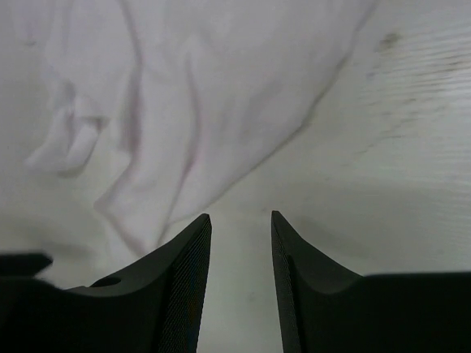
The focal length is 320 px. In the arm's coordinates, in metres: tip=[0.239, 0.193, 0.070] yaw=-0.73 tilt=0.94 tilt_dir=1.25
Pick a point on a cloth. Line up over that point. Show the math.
Cloth: pixel (203, 73)
Going straight down, the gripper lands at: (284, 206)
Error right in the image ≈ -0.054 m
Error up in the image ≈ 0.087 m
Image right, in the arm's axes = (cos(yaw), sin(yaw)) = (cos(-0.73), sin(-0.73)) = (0.745, -0.667)
Image up, in the arm's axes = (-sin(yaw), cos(yaw)) = (0.667, 0.745)
Move = error right · image right + error up · image up = -0.054 · (0.745, -0.667) + 0.087 · (0.667, 0.745) = (0.018, 0.101) m
New position = tip + move = (0.239, 0.193) + (0.018, 0.101) = (0.257, 0.294) m
Length of the move = √(0.018² + 0.101²) = 0.103 m
Lined up before moving (within 0.02 m)? 0.103 ≥ 0.02, so no
